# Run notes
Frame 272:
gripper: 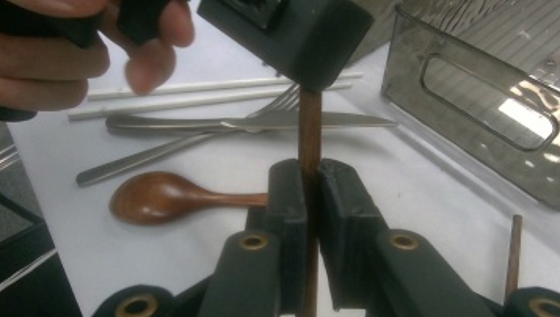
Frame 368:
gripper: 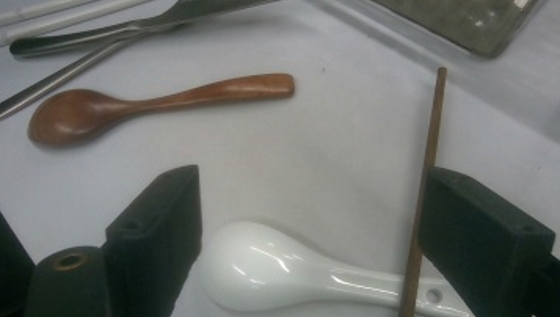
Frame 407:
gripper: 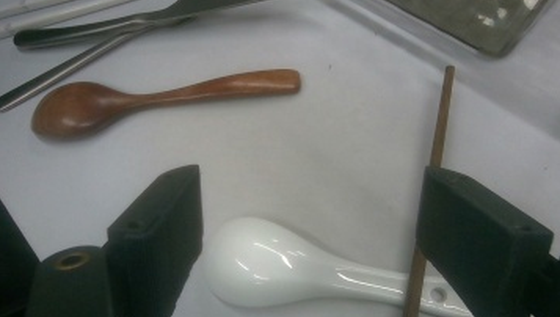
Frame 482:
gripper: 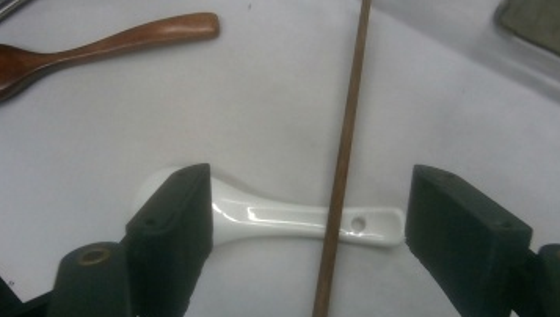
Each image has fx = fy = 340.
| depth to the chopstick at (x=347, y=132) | 0.173 m. |
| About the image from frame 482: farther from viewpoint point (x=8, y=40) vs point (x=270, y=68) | Point (x=8, y=40). |
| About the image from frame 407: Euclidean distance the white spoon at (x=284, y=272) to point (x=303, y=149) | 0.069 m. |
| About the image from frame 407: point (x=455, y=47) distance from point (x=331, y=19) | 0.079 m. |
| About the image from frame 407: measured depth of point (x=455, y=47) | 0.205 m. |
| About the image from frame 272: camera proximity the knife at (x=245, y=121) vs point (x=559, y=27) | The knife at (x=245, y=121). |
